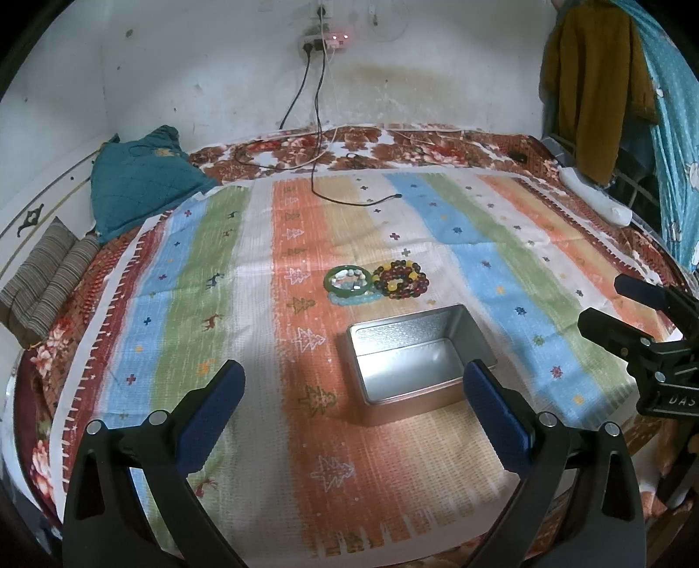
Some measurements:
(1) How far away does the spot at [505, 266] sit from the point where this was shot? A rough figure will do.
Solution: I'd say 45cm.
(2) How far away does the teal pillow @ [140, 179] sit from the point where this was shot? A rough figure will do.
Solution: I'd say 58cm.
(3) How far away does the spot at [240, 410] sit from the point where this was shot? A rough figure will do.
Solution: I'd say 26cm.
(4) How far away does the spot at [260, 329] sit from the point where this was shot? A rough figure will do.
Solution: I'd say 34cm.
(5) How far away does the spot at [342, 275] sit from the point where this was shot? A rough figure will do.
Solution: I'd say 43cm.
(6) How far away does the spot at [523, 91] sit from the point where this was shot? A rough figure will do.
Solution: I'd say 86cm.
